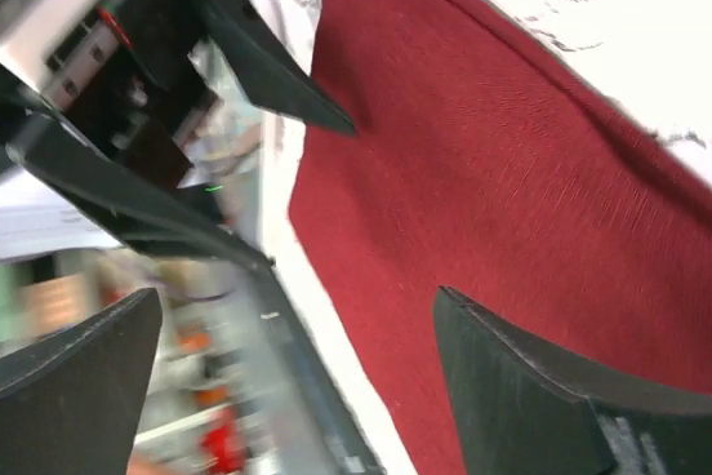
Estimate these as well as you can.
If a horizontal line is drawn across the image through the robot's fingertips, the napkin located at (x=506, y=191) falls above it.
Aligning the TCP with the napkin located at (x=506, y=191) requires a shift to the right.
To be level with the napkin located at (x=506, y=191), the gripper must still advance 6 cm.
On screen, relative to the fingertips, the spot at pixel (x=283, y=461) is lower.
